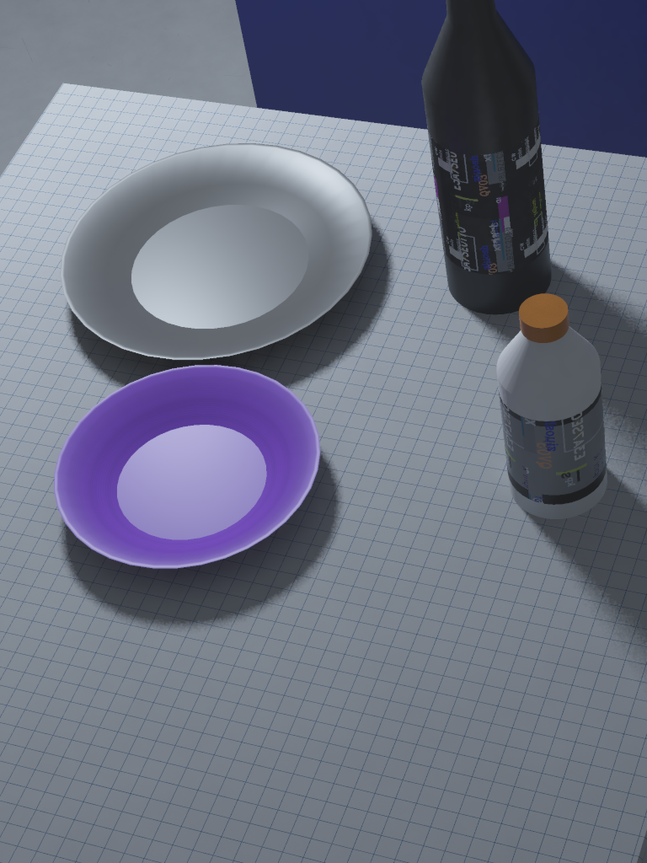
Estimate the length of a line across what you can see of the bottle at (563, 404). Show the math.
True span: about 6.4 cm
Edge pixels: (500, 411), (602, 401)
Apparent span = sqrt((602 - 500)^2 + (411 - 401)^2) = 102 px
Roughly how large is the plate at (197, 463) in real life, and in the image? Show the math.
True span: about 18.2 cm
Edge pixels: (57, 502), (317, 431)
Apparent span = sqrt((317 - 57)^2 + (502 - 431)^2) = 270 px
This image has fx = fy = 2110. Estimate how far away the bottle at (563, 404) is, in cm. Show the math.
Distance from the camera = focal length * true span / apparent span = 2110 * 6.4 / 102 = 132.4 cm
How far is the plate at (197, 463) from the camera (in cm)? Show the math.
Distance from the camera = focal length * true span / apparent span = 2110 * 18.2 / 270 = 142.2 cm
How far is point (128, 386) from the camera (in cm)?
149.0
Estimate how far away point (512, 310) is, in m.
1.52
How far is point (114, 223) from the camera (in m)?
1.62
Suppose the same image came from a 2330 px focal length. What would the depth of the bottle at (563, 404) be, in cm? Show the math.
Distance from the camera = focal length * true span / apparent span = 2330 * 6.4 / 102 = 146.2 cm
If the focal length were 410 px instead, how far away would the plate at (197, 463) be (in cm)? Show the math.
Distance from the camera = focal length * true span / apparent span = 410 * 18.2 / 270 = 27.6 cm
